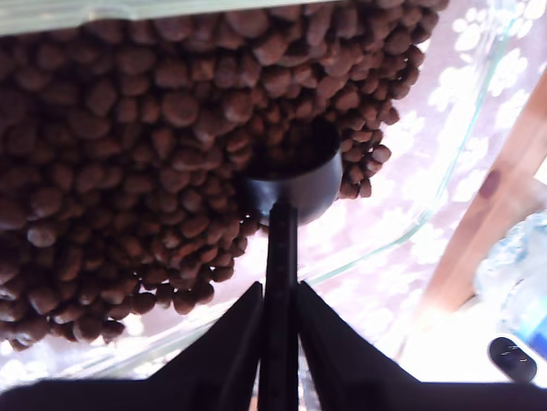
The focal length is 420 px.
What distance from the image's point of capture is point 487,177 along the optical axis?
36.4cm

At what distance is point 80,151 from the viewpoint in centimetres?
11.4

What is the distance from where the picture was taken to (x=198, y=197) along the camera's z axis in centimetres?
14.4

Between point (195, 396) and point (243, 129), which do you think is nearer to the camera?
point (195, 396)

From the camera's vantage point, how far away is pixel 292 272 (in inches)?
4.90

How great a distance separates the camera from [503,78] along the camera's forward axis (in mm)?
276

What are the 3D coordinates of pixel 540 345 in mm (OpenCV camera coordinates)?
(285, 150, 447)

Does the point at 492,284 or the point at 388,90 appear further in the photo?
the point at 492,284

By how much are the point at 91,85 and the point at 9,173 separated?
30mm

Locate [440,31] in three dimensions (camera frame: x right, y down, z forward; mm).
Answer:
(87, -90, 218)

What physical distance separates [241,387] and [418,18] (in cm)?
12.6

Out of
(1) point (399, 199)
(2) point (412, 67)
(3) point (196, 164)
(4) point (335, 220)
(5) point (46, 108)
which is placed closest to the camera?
(5) point (46, 108)

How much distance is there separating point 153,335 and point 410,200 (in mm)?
200

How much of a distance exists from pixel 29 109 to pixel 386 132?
19.3 cm

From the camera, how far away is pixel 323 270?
0.996 feet

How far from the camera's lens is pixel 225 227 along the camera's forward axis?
15.7 cm

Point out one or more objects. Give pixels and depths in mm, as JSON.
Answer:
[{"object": "spoon", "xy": [285, 200], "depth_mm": 148}, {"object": "cat food", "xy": [128, 159], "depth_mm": 124}]

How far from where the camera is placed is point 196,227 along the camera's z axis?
14.7 centimetres
